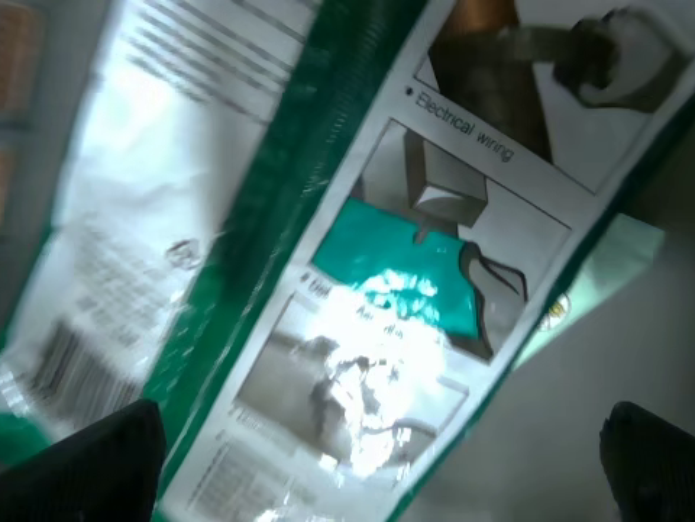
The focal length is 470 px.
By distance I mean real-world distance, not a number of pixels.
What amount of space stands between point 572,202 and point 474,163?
25 millimetres

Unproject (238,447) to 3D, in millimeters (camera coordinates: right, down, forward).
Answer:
(-31, 53, 136)

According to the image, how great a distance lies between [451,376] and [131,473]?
7.3 centimetres

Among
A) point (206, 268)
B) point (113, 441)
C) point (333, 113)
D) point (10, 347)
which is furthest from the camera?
point (10, 347)

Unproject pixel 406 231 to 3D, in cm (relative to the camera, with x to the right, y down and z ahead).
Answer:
(1.4, -0.7, 10.7)

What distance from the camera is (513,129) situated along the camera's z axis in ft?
0.322

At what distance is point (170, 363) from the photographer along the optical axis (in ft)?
0.444

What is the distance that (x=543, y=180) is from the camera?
102mm

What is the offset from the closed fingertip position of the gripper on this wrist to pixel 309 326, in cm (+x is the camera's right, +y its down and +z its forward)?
(-1.5, -1.7, 2.4)

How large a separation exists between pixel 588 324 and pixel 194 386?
4.44 inches

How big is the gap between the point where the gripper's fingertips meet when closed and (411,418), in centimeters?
3.1

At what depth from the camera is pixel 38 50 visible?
11.5cm

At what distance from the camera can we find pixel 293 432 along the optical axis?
130 mm

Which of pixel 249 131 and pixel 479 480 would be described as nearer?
pixel 249 131

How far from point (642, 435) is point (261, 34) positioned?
0.366ft

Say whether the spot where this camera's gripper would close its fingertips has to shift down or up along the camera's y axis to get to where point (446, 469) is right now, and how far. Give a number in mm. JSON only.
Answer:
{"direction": "down", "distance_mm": 36}

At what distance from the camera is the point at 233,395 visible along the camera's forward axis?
5.16 inches

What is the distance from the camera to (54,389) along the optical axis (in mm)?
151

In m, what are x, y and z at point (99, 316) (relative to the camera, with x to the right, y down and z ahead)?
(-0.071, 0.016, 0.139)

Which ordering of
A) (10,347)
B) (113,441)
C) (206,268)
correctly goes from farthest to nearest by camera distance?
(10,347) > (206,268) > (113,441)

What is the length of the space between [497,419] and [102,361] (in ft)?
0.396

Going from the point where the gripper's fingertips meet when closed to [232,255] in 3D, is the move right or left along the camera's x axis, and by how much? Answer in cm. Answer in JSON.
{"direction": "left", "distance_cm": 3.5}

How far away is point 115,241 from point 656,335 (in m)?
0.153

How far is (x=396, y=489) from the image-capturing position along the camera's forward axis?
0.433ft

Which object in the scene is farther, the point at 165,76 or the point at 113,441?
the point at 165,76

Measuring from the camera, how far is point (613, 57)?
9.3cm

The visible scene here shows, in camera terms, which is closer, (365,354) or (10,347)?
(365,354)
